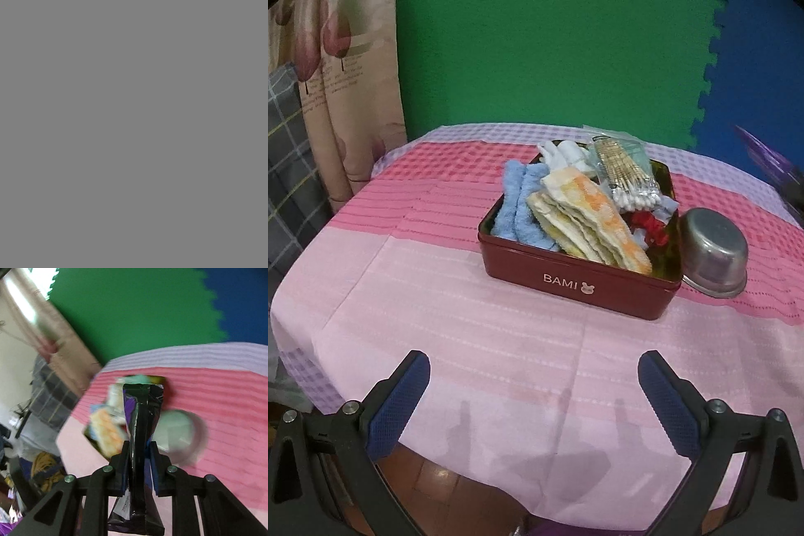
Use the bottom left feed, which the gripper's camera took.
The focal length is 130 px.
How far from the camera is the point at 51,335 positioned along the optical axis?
0.565 metres

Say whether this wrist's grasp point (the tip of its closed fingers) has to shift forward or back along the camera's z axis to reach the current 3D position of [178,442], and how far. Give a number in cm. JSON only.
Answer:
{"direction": "forward", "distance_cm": 8.6}

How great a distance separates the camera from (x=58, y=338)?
603 millimetres

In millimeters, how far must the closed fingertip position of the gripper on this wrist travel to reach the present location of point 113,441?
183

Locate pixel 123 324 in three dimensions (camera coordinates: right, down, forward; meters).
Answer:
(-0.054, -0.368, 0.522)

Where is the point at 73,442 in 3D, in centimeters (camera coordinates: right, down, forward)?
(-24.3, 15.6, 45.3)

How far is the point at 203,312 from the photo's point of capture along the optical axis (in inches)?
11.80

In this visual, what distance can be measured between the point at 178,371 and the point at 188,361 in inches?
2.22

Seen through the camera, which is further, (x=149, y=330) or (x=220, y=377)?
(x=149, y=330)

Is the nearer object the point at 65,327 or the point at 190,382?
the point at 190,382

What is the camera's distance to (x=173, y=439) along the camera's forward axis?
21.3 centimetres

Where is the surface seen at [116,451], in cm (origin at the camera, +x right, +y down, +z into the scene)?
(-4.2, 11.4, 28.0)

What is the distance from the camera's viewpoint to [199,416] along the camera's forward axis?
0.821 feet

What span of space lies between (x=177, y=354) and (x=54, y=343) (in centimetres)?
67.9

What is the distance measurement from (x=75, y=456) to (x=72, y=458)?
19mm

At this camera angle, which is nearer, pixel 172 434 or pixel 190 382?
pixel 172 434

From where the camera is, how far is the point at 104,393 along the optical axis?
1.778ft

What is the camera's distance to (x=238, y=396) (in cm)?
21.8

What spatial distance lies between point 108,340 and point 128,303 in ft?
0.949

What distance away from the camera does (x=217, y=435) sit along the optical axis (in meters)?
0.201

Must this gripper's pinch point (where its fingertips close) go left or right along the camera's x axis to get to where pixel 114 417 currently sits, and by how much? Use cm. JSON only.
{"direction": "left", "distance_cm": 5.5}

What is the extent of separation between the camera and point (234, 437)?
178 mm

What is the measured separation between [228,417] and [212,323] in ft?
1.075

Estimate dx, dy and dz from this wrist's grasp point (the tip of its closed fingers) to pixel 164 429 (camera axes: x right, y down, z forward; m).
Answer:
(0.052, 0.007, 0.107)

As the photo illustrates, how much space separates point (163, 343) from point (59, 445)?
66.3 cm

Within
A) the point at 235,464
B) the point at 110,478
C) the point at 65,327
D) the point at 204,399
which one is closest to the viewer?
the point at 110,478

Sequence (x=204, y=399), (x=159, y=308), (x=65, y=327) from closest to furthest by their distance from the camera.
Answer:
1. (x=204, y=399)
2. (x=159, y=308)
3. (x=65, y=327)
